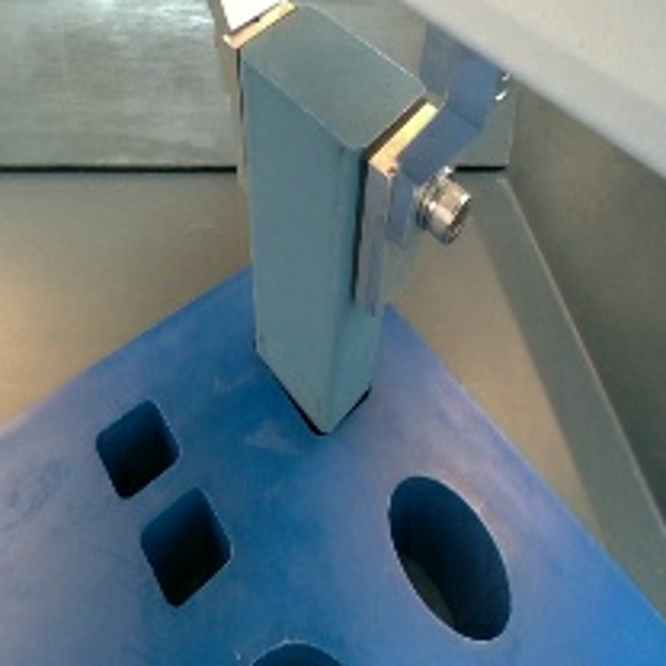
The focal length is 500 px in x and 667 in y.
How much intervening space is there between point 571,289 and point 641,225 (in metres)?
0.047

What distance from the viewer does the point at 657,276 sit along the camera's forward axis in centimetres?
26.7

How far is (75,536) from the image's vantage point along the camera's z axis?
0.153 m

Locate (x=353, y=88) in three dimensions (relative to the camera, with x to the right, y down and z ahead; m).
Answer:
(0.005, -0.044, 0.120)

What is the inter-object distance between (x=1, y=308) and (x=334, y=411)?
0.188 metres

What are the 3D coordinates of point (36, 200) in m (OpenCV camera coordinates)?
(-0.179, -0.060, 0.287)

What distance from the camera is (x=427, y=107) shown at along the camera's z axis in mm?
120

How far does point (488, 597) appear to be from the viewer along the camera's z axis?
0.181m

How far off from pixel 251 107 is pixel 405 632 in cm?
12.4

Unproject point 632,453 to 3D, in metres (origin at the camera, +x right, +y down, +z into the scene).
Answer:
(0.154, 0.046, 0.268)

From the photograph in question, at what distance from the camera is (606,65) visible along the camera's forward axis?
0.066 meters

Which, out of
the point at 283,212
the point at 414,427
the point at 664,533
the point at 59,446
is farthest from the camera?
the point at 664,533

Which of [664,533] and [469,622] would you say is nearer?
[469,622]

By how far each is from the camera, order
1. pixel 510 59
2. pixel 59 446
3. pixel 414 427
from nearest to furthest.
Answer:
pixel 510 59
pixel 59 446
pixel 414 427

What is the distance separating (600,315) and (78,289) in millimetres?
291

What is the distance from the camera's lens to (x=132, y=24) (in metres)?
0.299

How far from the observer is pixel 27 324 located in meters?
0.245

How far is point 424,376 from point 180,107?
0.210m

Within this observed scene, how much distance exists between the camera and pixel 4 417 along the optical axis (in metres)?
0.220

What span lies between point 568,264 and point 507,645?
0.208 metres

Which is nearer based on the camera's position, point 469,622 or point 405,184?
point 405,184

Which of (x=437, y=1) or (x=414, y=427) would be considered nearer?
(x=437, y=1)

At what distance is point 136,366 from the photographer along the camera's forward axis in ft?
0.613
